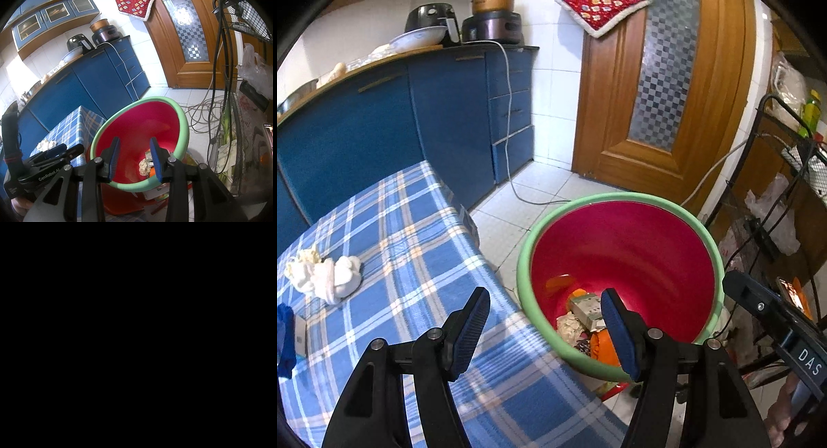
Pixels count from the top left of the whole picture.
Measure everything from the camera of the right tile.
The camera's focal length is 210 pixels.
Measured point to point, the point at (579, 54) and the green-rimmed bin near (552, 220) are 1074 mm apart.
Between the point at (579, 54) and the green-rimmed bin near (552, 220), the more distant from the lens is the point at (579, 54).
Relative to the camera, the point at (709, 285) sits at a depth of 202 mm.
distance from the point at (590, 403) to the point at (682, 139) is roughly 1167 mm
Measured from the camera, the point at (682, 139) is 847 mm away.
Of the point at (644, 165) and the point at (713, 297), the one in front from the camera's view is the point at (713, 297).
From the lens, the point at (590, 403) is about 107 mm away.
